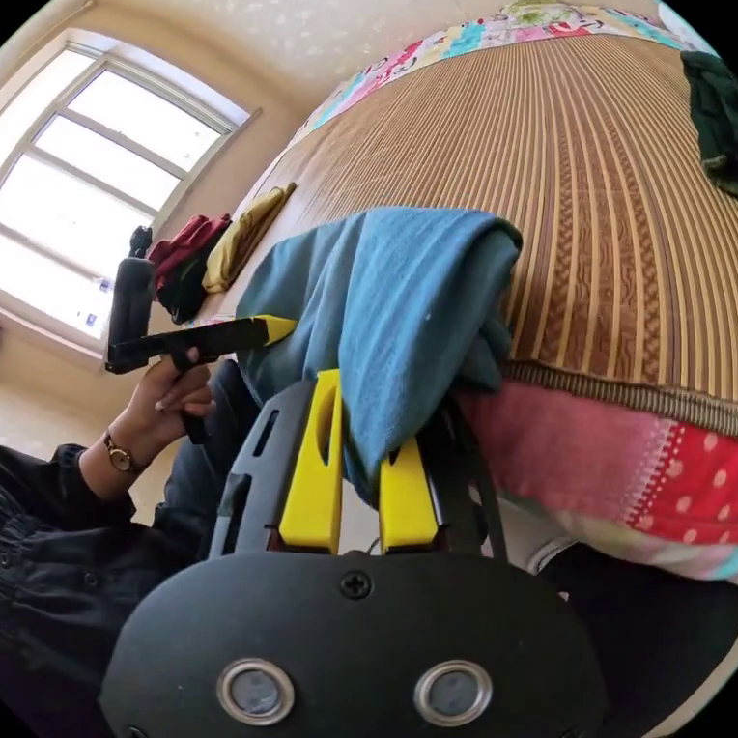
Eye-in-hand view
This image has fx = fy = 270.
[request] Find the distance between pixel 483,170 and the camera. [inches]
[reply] Approximately 8 inches
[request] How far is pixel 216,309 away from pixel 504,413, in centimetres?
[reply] Approximately 59 centimetres
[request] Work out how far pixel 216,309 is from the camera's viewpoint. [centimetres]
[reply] Approximately 53 centimetres
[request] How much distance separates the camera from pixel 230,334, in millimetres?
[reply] Approximately 214 millimetres
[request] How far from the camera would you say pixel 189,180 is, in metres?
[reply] Approximately 1.13 metres
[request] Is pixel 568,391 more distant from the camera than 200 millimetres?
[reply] No
